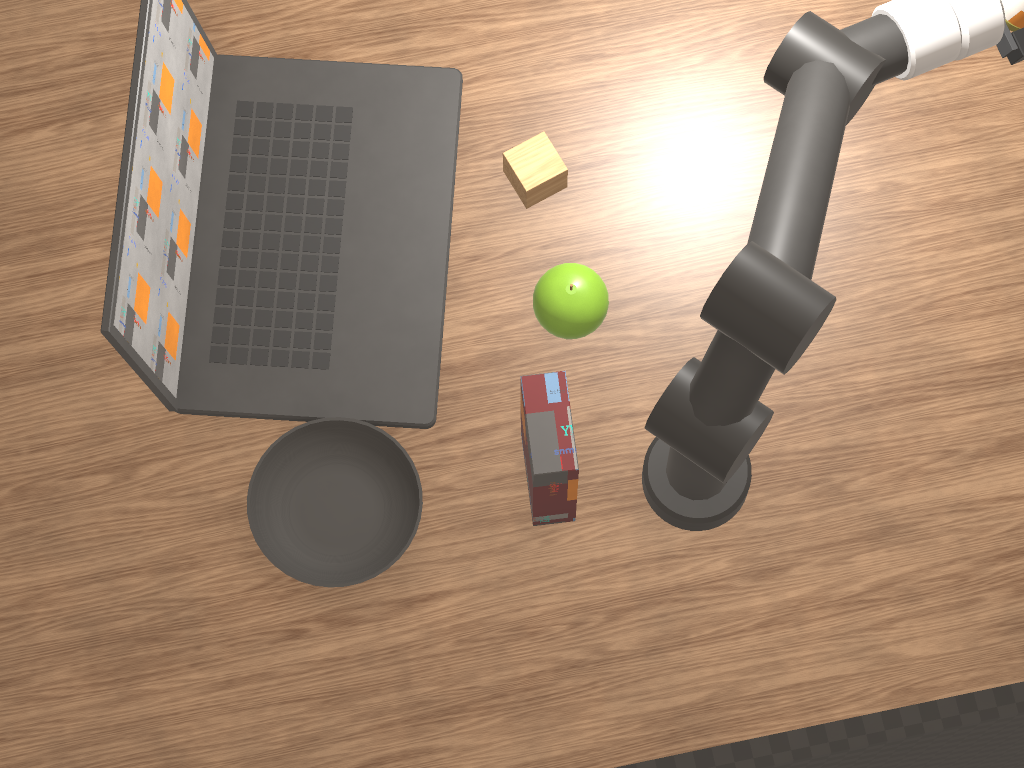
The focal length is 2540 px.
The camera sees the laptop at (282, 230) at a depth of eight feet.
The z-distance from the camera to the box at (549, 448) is seven feet.
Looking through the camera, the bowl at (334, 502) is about eight feet away.
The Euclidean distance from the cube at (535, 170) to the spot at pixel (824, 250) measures one foot.
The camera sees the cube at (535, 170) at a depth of eight feet.
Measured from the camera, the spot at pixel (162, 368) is seven feet away.
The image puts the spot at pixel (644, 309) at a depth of eight feet.
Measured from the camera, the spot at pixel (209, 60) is eight feet away.
